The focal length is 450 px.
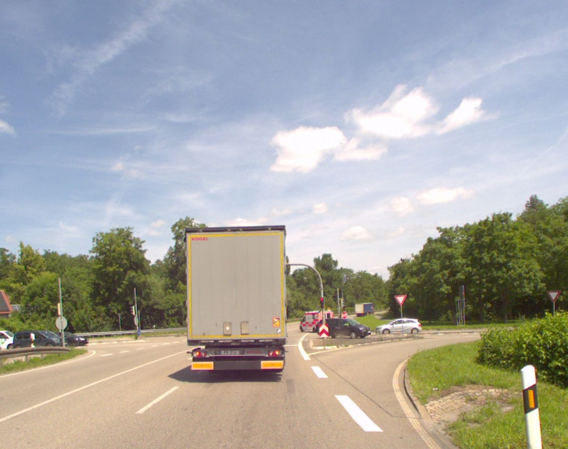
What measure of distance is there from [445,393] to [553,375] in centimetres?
278

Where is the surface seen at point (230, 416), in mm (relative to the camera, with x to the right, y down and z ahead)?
(-863, 3058, 6915)

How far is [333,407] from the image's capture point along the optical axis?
24.9 ft

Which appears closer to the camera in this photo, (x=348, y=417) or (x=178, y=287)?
(x=348, y=417)

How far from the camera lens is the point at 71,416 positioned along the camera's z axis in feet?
23.0

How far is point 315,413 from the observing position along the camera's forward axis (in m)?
7.17

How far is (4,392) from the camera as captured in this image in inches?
378

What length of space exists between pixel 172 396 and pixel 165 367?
680cm

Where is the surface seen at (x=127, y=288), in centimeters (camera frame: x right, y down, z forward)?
(-2095, 830, 5859)

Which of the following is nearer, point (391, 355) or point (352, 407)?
point (352, 407)

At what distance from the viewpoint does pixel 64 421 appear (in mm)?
6493

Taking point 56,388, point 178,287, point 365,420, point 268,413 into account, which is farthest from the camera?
point 178,287

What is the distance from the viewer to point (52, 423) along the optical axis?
634 cm

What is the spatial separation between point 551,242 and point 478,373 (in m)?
51.2

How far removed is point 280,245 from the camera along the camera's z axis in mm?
11679

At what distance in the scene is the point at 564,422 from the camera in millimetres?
5935

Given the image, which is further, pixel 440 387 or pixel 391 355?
pixel 391 355

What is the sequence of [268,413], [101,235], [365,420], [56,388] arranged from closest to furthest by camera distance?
1. [365,420]
2. [268,413]
3. [56,388]
4. [101,235]

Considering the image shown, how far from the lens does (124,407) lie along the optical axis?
7653mm

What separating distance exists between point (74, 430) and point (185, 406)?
227 cm

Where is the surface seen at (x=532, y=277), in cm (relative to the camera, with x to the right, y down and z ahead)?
(2714, 606, 5172)

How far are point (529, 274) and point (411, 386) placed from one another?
48.3 meters

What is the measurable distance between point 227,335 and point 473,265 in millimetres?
51107
